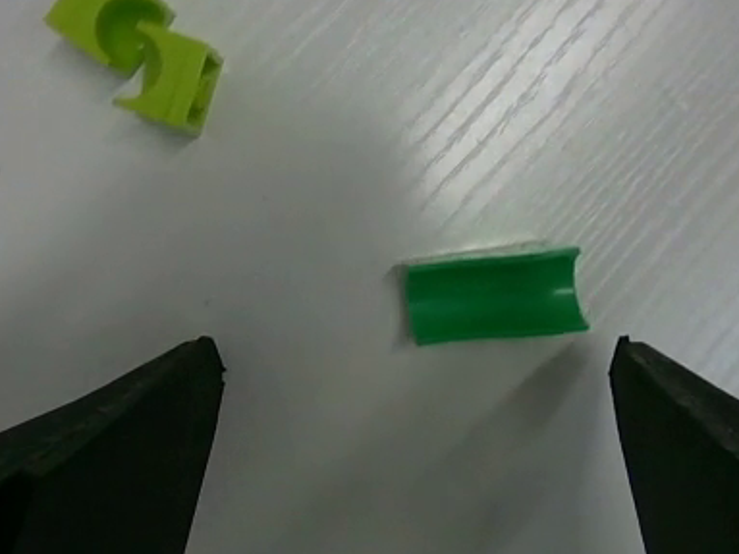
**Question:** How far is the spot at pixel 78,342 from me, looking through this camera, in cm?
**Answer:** 15.4

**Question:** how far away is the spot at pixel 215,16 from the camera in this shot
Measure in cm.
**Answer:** 14.8

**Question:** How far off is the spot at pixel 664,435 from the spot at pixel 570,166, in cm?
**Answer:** 6.1

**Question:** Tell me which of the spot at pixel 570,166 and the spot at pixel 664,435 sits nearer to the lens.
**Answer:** spot at pixel 664,435

